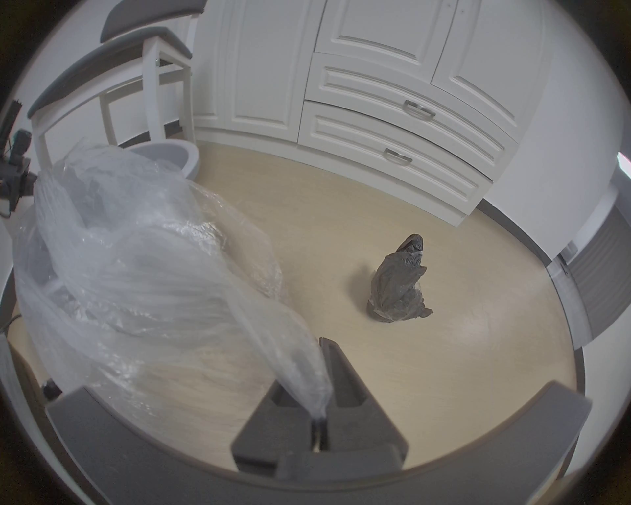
The distance from the camera to the spot at pixel <330, 155> comes out to 646 mm.
The estimated depth of the spot at pixel <435, 285> from the camera is 400 mm.
The camera sees the spot at pixel <435, 162> at a depth of 502 mm.
Checking the spot at pixel <268, 109> against the spot at pixel <409, 393>, the one with less depth is the spot at pixel <409, 393>.
The range from the camera to the spot at pixel <449, 179> is 520 mm.
